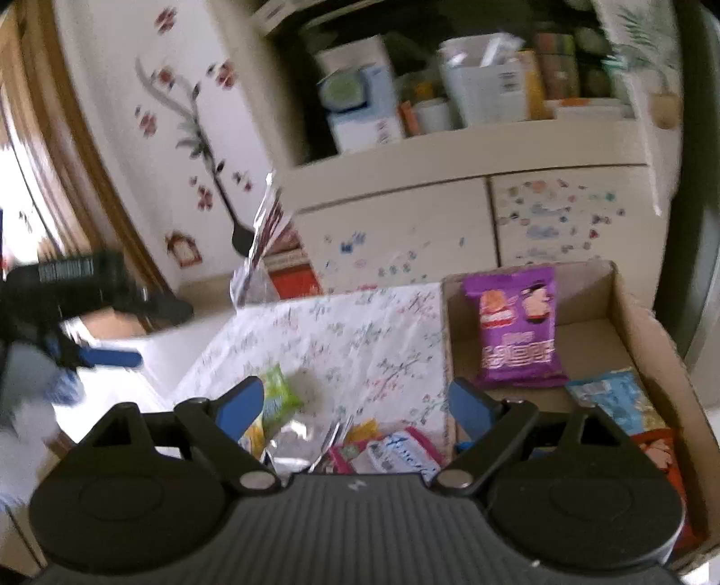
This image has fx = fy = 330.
So which is further, the point at (477, 284) or the point at (284, 244)? Answer in a sentence.
Of the point at (477, 284) and the point at (284, 244), the one with the larger depth is the point at (284, 244).
Going by depth from the camera, is the point at (435, 123) the nearer one relative to the point at (634, 332)?
No
Does the point at (573, 133) or the point at (486, 407) sit farther from the camera? Answer in a sentence.
Of the point at (573, 133) and the point at (486, 407), the one farther from the camera is the point at (573, 133).
Find the depth of the point at (505, 368). [centimetres] Answer in a sentence.
The point at (505, 368) sits 25.7 cm from the camera.
